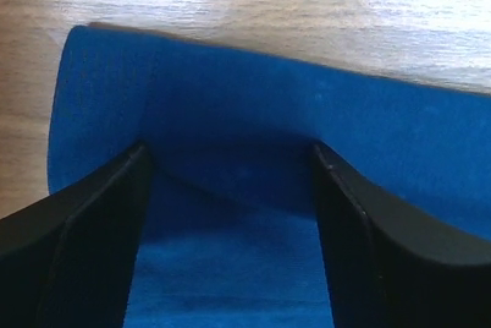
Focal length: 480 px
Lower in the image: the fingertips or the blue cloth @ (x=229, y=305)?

the blue cloth @ (x=229, y=305)

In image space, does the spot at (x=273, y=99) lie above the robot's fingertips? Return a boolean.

true

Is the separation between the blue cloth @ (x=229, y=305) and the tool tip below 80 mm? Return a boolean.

true

